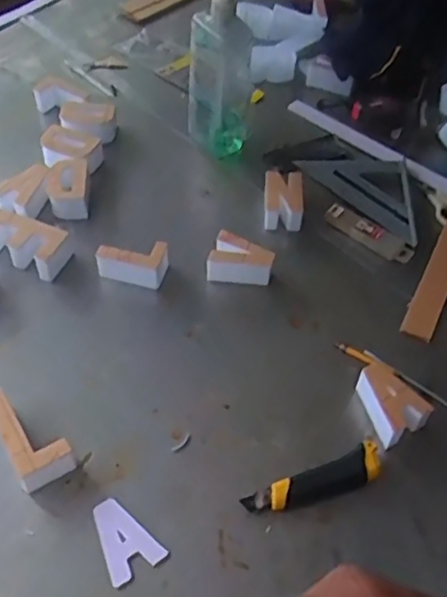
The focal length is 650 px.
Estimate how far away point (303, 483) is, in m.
0.679
